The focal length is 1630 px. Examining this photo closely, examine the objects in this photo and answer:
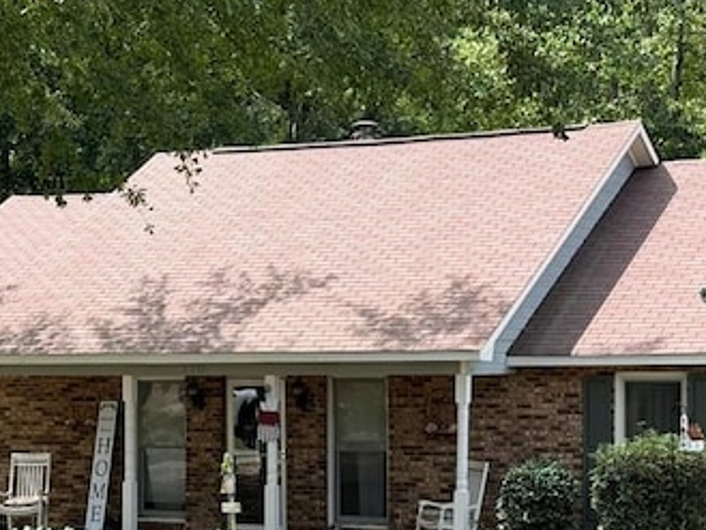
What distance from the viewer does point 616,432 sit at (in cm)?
1750

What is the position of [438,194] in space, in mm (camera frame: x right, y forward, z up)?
(1084, 20611, 893)

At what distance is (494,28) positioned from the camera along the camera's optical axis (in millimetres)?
12463

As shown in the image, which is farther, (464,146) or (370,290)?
(464,146)

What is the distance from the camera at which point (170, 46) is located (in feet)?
39.5

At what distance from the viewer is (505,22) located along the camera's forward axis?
1243 centimetres

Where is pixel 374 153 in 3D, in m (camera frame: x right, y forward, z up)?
(0.29, 22.38, 1.53)

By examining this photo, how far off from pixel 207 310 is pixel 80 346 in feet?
4.89

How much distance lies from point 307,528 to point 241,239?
12.9 ft

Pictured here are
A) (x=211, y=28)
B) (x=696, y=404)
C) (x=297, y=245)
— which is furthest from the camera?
(x=297, y=245)

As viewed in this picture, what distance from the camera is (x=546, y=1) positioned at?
11.6 m

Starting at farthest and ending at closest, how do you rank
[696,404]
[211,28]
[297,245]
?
1. [297,245]
2. [696,404]
3. [211,28]

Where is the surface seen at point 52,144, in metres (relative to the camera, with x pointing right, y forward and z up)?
(-2.56, 13.94, 1.02)

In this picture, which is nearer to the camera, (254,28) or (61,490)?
(254,28)

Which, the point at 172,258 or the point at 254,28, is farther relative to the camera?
the point at 172,258

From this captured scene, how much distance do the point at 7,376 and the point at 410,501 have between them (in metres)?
5.51

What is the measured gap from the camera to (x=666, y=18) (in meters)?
37.3

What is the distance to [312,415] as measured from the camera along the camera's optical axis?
19.0 metres

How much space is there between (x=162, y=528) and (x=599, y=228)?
6.53m

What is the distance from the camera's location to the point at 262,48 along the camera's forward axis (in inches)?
489

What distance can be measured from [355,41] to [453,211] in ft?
26.6

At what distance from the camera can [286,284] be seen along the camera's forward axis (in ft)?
62.5

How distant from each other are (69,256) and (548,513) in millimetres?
8162
